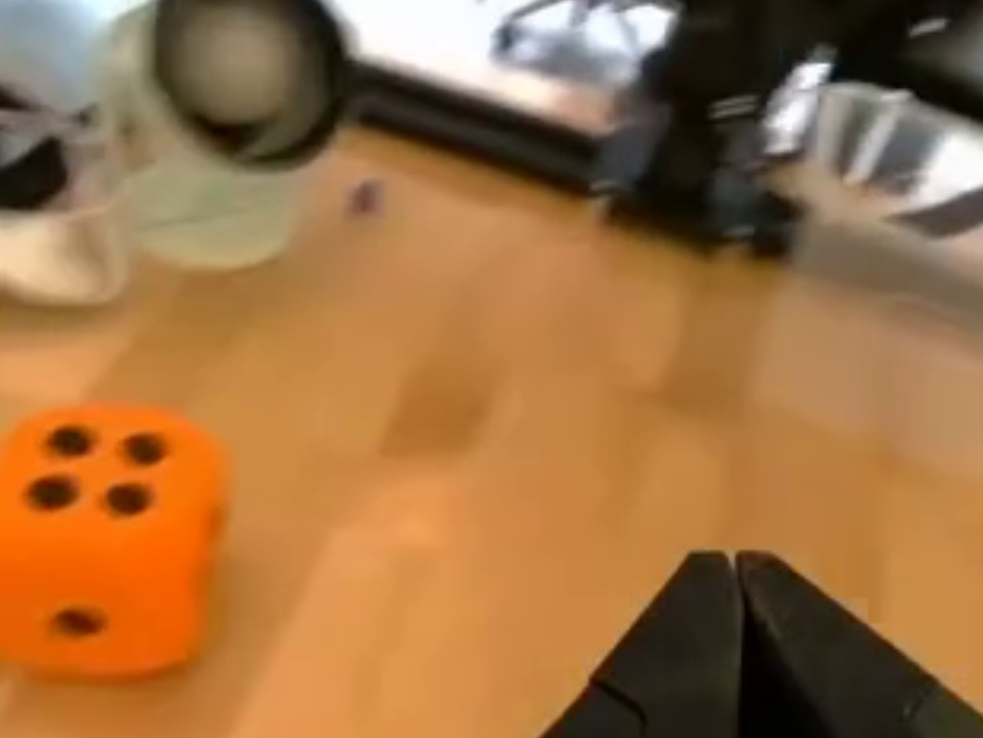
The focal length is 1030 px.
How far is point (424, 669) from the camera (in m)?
0.421
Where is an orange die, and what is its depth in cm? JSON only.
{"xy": [93, 513], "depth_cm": 34.8}
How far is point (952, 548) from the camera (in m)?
0.558
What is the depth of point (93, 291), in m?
0.514
